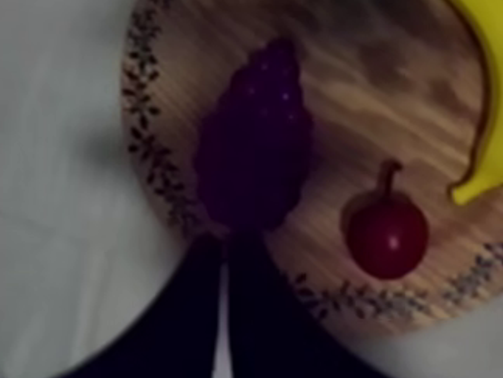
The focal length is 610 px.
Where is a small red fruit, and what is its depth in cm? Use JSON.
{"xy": [387, 234], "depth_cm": 31.2}
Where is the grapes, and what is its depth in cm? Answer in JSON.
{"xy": [253, 142], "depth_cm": 32.2}
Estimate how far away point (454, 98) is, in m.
0.339
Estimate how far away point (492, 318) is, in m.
0.336
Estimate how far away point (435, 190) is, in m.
0.340
